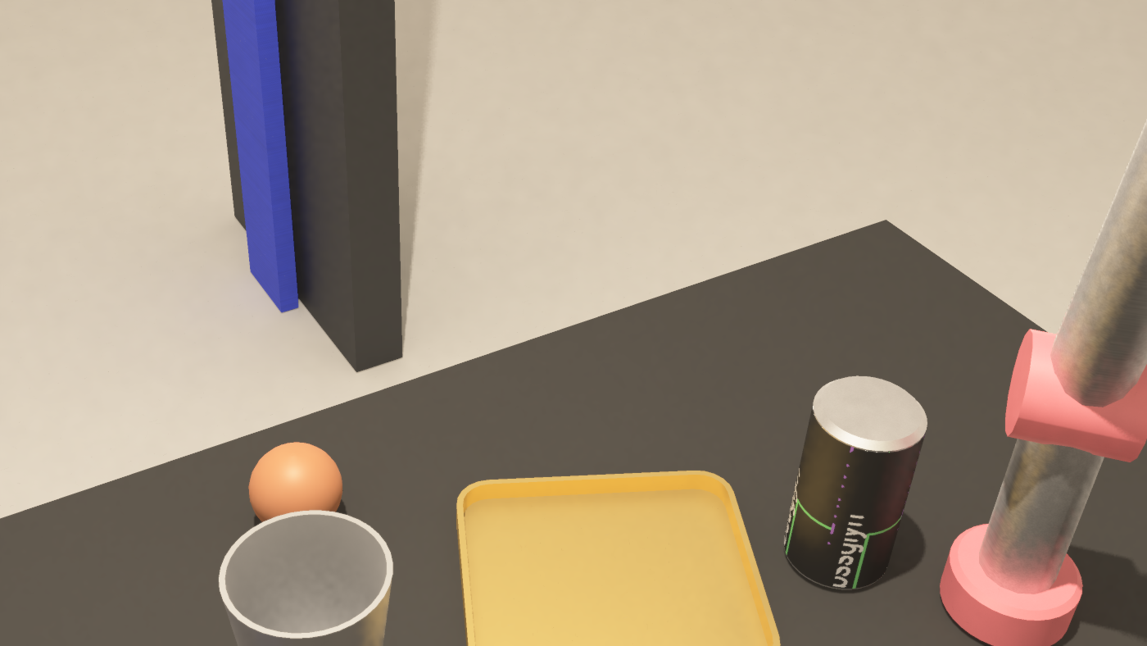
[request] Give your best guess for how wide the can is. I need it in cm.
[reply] A grasp on the can requires a jaw opening of about 6.4 cm.
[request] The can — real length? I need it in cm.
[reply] A ruler laid along the can would read about 13.3 cm.
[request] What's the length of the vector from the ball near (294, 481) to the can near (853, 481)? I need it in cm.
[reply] The 3D distance between the ball near (294, 481) and the can near (853, 481) comes to 32.9 cm.
